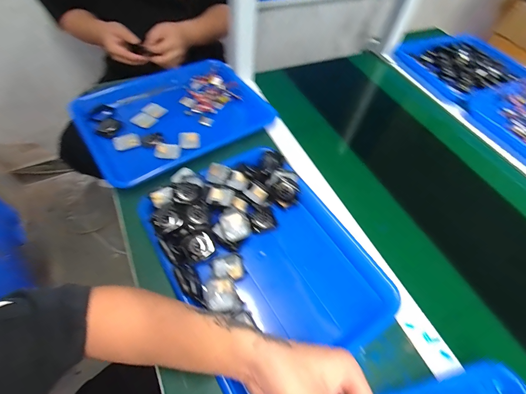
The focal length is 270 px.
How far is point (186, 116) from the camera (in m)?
0.54
